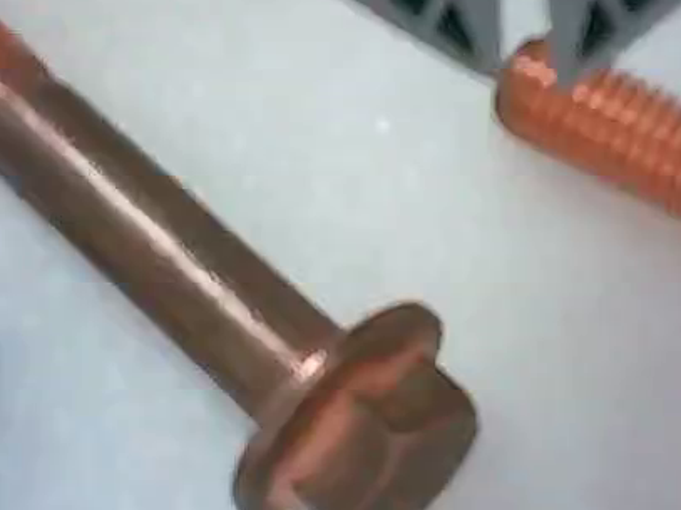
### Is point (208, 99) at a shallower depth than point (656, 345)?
yes

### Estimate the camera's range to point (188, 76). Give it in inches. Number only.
5.5

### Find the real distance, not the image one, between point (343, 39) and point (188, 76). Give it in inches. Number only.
1.2

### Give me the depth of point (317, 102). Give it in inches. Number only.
5.7

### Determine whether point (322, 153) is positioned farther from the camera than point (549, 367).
no

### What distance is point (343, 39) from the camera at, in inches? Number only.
5.6

